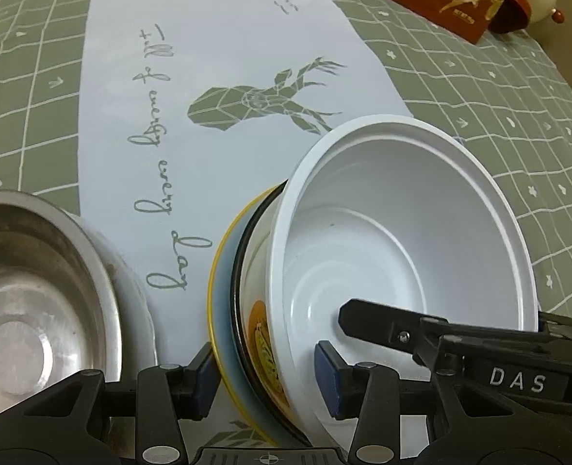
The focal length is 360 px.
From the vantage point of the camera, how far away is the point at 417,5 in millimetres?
459

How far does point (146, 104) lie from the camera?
27.1 centimetres

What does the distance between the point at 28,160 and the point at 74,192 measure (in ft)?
0.186

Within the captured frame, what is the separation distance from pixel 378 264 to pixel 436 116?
0.779 ft

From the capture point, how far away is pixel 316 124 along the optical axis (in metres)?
0.296

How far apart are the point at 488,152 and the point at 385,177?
0.254 metres

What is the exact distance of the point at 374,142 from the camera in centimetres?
15.2

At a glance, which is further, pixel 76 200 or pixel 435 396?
pixel 76 200

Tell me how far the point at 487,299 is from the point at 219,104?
242 millimetres

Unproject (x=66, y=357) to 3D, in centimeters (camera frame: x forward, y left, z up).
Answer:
(17.8, 13.0, -7.2)

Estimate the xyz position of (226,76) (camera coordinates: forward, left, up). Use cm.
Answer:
(30.1, 5.1, 14.0)

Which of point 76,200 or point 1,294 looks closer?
point 1,294

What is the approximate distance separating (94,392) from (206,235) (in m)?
0.163

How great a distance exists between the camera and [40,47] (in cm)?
27.9

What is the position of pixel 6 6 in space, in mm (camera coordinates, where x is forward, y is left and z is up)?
(308, 369, 321)

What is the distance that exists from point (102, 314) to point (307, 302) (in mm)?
98

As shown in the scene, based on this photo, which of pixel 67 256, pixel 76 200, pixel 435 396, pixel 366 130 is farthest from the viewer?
pixel 76 200

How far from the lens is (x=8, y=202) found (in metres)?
0.157

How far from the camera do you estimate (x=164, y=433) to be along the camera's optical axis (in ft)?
0.206

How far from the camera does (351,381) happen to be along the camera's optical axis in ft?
0.334

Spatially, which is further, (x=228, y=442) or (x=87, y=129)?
(x=87, y=129)

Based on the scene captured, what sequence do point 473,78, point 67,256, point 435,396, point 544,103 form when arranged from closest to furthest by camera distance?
1. point 435,396
2. point 67,256
3. point 473,78
4. point 544,103

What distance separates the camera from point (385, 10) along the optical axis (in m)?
0.438
